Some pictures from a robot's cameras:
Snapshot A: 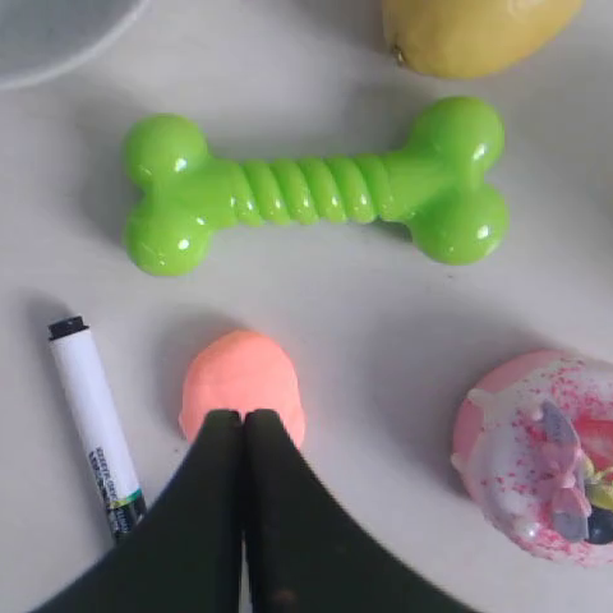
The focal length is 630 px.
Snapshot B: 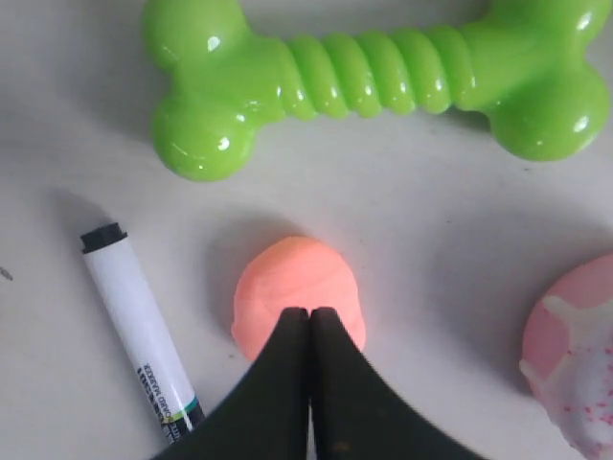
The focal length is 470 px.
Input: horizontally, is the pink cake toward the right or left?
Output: right
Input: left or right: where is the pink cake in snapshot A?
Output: right
